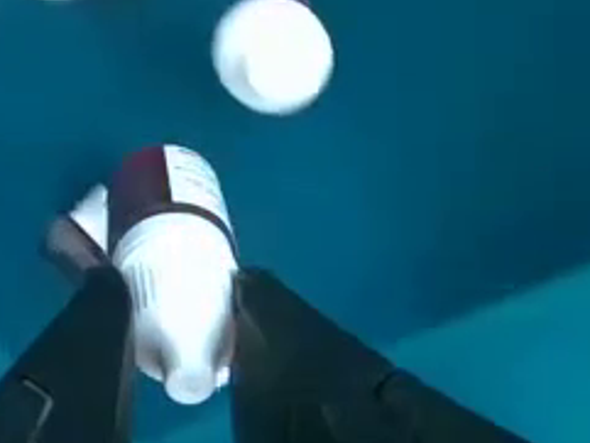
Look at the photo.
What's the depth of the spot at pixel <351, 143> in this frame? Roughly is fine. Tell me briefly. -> The spot at pixel <351, 143> sits about 165 mm away.
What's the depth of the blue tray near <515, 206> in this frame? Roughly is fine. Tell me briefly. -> The blue tray near <515, 206> sits about 170 mm away.
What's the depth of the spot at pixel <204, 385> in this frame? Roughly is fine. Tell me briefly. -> The spot at pixel <204, 385> sits about 98 mm away.
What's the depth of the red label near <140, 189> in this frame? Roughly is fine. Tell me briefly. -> The red label near <140, 189> sits about 115 mm away.
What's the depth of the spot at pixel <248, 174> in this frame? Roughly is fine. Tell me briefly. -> The spot at pixel <248, 174> sits about 166 mm away.
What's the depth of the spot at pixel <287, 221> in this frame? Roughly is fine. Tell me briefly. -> The spot at pixel <287, 221> sits about 170 mm away.
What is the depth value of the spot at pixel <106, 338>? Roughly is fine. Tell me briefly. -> The spot at pixel <106, 338> sits about 81 mm away.
